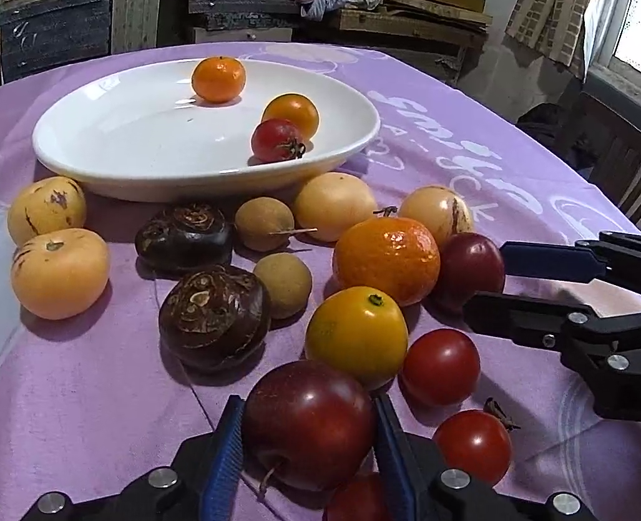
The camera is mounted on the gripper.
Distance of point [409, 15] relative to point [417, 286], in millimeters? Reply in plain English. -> Point [417, 286] and point [409, 15] are 1506 mm apart.
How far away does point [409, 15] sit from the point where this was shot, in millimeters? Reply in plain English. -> In camera coordinates, point [409, 15] has a depth of 1255 mm.
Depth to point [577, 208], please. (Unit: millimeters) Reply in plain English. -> Looking through the camera, point [577, 208] is about 330 mm away.
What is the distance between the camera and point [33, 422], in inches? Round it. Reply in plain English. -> The depth of point [33, 422] is 4 in.
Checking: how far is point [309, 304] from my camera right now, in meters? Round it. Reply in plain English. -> In camera coordinates, point [309, 304] has a depth of 0.17 m.
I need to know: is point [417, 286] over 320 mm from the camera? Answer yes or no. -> no
